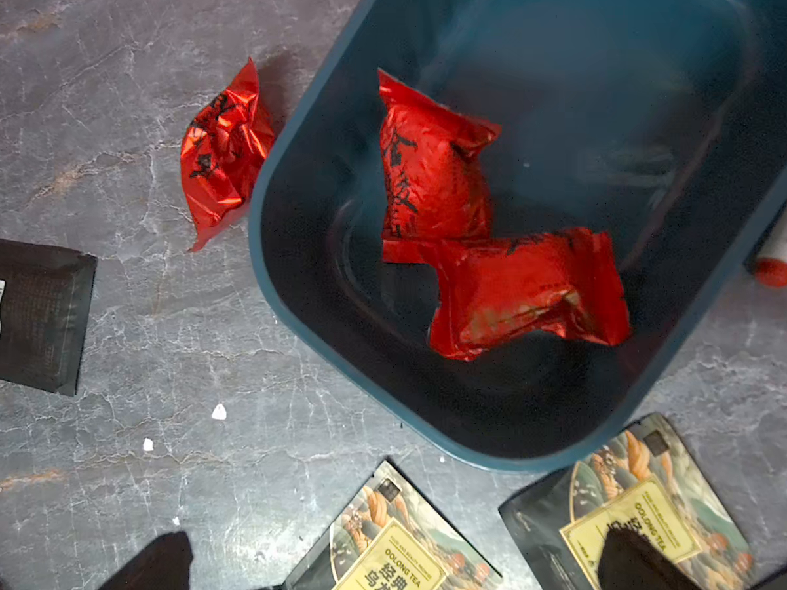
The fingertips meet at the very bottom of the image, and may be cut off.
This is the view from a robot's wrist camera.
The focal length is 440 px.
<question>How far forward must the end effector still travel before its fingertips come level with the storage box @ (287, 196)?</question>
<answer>approximately 0.129 m</answer>
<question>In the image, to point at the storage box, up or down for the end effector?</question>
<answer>up</answer>
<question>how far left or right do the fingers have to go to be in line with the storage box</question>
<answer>0.046 m left</answer>
